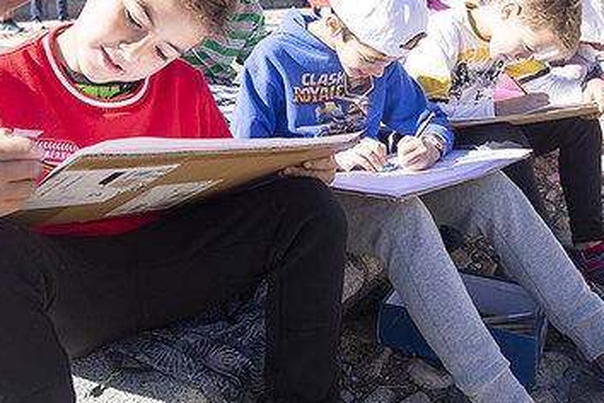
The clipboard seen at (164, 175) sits seventy-seven centimetres from the camera.
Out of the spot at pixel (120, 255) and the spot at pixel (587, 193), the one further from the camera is the spot at pixel (587, 193).
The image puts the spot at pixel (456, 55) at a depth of one hundred seventy-three centimetres.
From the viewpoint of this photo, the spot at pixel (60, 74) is ninety-three centimetres away.
